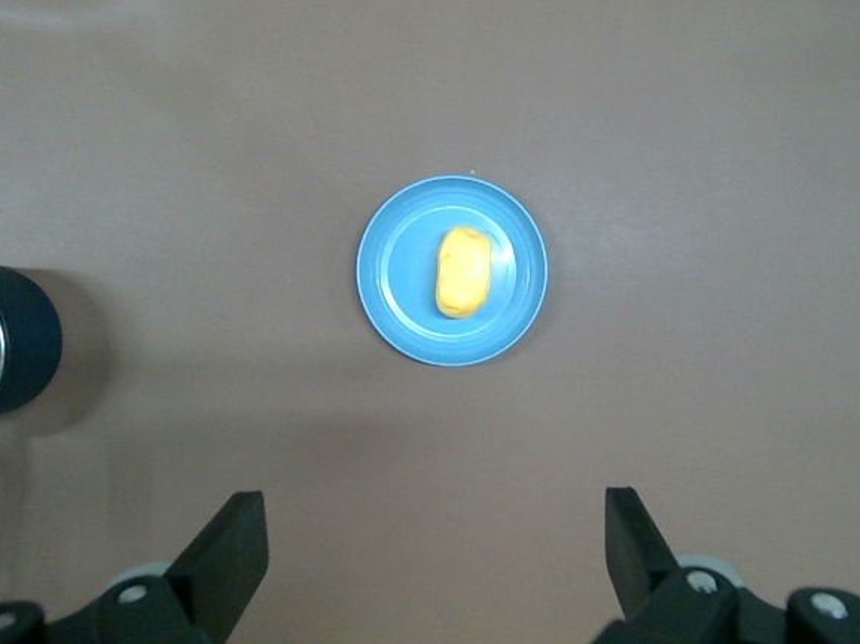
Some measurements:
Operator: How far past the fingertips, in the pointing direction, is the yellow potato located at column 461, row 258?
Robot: Only counting the approach direction, the yellow potato located at column 461, row 258 is forward of the fingertip plane by 0.411 meters.
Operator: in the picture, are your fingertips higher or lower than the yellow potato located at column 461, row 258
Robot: The fingertips are lower in the picture.
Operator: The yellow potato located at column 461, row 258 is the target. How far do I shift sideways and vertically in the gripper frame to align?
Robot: The sideways and vertical offset from the gripper's axis to the yellow potato located at column 461, row 258 is 0.003 meters to the right and 0.043 meters up.
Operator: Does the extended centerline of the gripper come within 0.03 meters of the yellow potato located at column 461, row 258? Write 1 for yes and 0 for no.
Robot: 0
